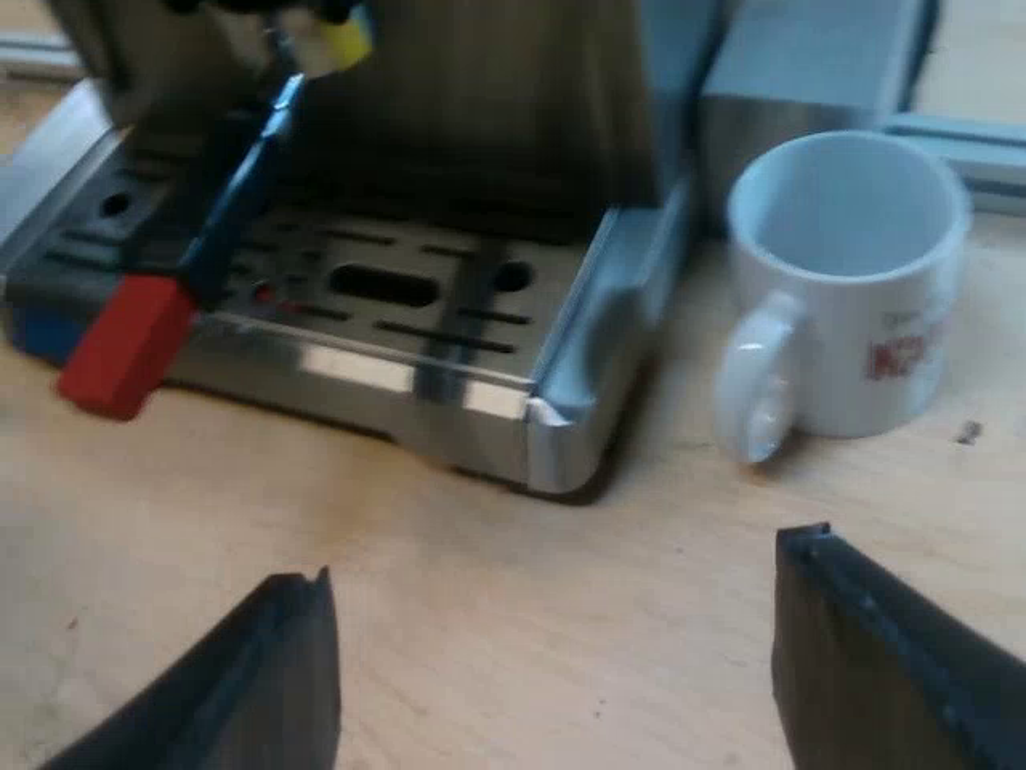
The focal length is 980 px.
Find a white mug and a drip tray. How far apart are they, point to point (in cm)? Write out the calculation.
White mug: pixel (850, 281), depth ≈ 33.9 cm
Drip tray: pixel (401, 297), depth ≈ 43.6 cm
Difference in the image plane ≈ 16.7 cm
Depth difference = 43.6 − 33.9 = 9.7 cm
Distance = √(difference in the image plane² + depth difference²) = √(16.7² + 9.7²) = 19.3 cm
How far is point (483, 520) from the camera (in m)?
0.417
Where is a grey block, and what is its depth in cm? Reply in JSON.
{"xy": [810, 81], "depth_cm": 42.8}
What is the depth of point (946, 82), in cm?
53.8
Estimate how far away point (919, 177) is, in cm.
37.1
